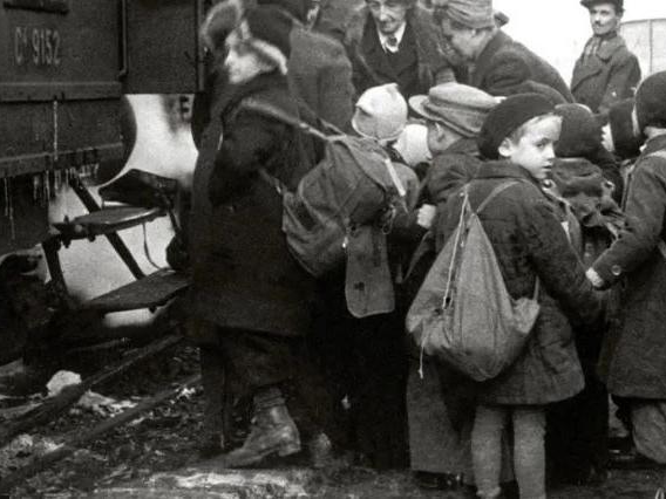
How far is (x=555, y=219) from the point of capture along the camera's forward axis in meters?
4.87

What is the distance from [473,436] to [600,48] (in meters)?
3.50

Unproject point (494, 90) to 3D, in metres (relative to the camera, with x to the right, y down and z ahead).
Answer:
(0.75, -0.73, 6.37)

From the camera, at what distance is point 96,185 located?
879 cm

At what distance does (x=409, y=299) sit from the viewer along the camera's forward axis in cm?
568

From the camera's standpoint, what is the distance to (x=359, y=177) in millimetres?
5421

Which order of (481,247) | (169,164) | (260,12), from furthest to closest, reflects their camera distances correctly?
(169,164), (260,12), (481,247)

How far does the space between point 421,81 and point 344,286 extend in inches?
63.0

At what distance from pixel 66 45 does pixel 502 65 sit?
2.03 meters

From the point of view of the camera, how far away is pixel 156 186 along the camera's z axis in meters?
8.65

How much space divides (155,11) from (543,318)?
3345 millimetres

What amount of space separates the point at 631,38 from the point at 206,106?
1684 cm

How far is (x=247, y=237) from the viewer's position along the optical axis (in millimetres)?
5648

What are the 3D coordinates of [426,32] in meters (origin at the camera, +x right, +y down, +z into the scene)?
(0.48, -1.12, 7.07)

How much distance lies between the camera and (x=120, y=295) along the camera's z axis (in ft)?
25.7

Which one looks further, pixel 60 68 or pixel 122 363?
pixel 122 363

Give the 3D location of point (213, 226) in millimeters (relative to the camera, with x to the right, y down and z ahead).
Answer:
(-493, -95, 5724)

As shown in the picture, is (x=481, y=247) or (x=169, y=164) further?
(x=169, y=164)

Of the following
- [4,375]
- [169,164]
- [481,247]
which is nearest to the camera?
[481,247]

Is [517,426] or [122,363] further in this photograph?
[122,363]

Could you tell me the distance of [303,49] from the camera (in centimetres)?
636

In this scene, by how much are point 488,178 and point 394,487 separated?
145 centimetres

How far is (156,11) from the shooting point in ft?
24.2
